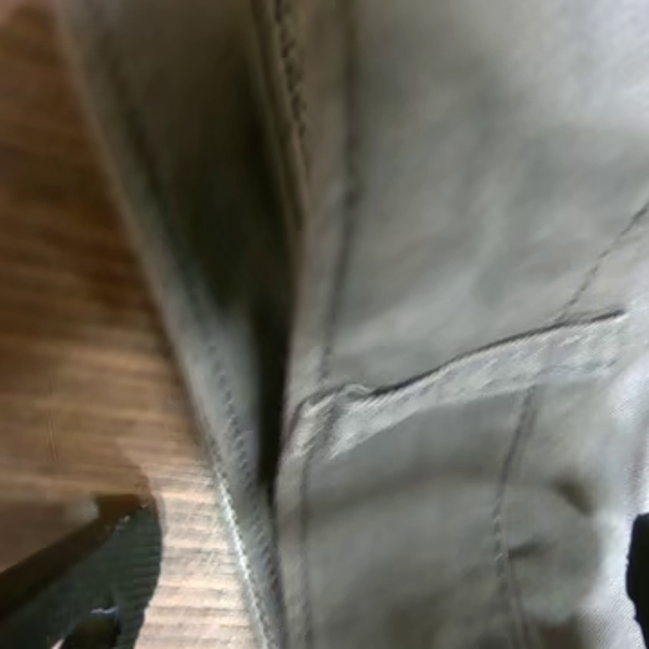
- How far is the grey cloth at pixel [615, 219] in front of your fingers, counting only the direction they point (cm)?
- It's 3.7 cm.
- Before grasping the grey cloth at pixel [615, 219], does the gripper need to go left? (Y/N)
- N
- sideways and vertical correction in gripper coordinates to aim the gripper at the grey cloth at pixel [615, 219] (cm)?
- Move the gripper 4.2 cm to the right and 4.2 cm up.
